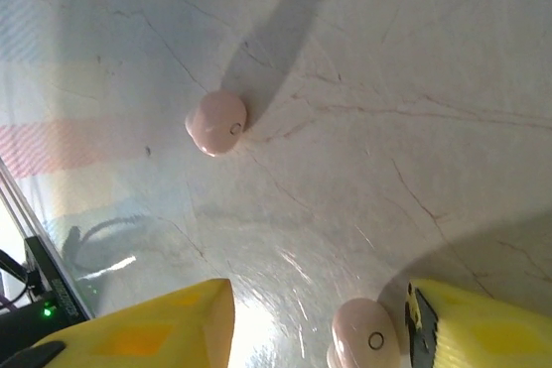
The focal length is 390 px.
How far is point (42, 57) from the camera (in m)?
0.262
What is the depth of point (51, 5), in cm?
23.1
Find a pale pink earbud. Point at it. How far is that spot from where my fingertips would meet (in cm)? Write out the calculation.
Where the fingertips would meet: at (319, 299), depth ~ 9.3 cm
Pale pink earbud: at (214, 123), depth ~ 11.8 cm
Forward = object depth - fingertip depth = 11.8 - 9.3 = 2.5 cm
Right of the fingertips ~ -3.1 cm
Down from the fingertips ~ -4.4 cm
Distance = sqrt(forward**2 + right**2 + down**2) = sqrt(2.5**2 + (-3.1)**2 + (-4.4)**2) = 5.9 cm
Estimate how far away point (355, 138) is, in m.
0.098
